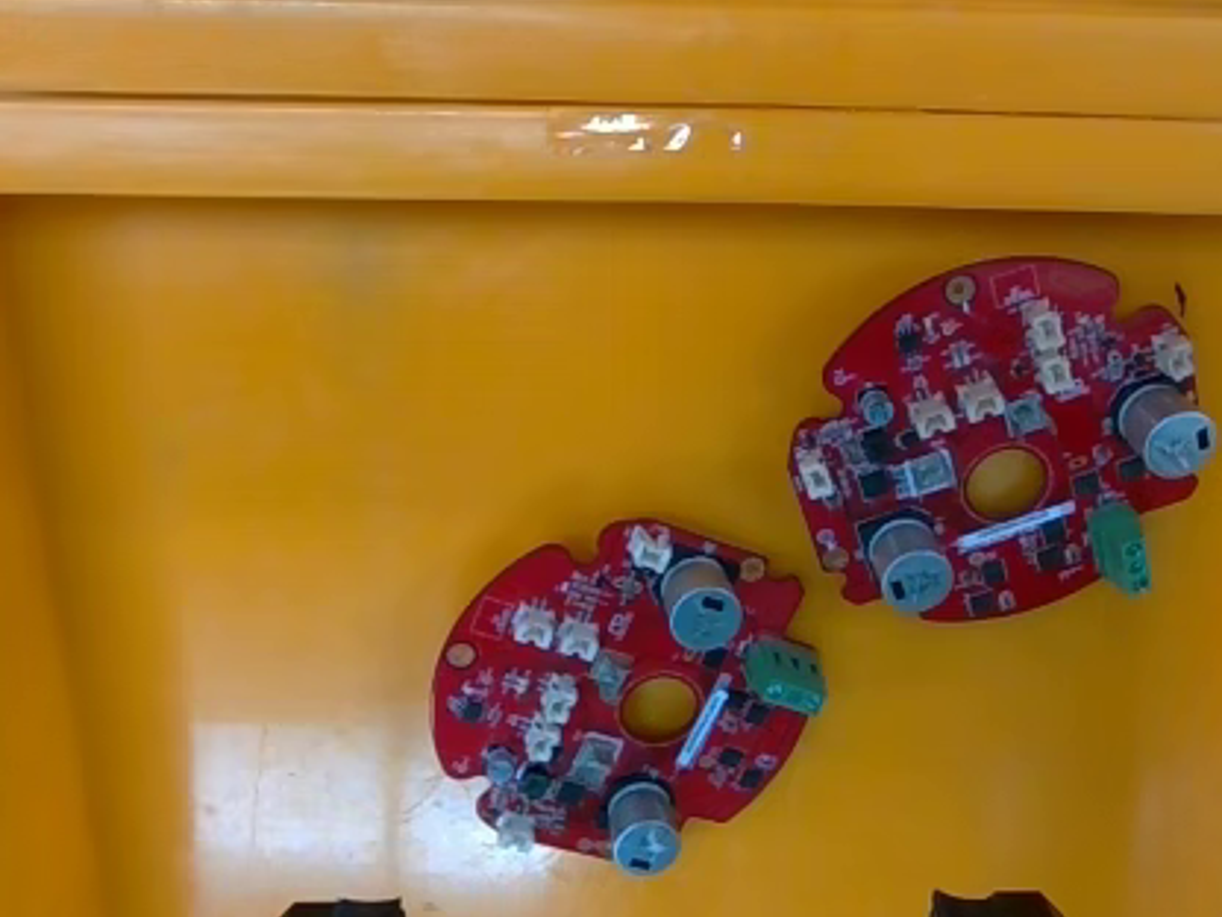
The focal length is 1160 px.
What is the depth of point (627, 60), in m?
0.179
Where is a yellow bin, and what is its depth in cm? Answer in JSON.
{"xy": [424, 42], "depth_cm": 17.8}
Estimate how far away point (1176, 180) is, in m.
0.186
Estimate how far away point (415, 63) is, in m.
0.178
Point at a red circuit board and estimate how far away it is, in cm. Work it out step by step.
Pixel: (956, 368)
Edge pixels: (804, 502), (1191, 373)
Span in pixels = sqrt((1191 - 804)^2 + (502 - 373)^2) = 408 px
Actual span: about 8.8 cm
Distance from the camera = focal length * actual span / span in pixels = 1160 * 8.8 / 408 = 25.0 cm
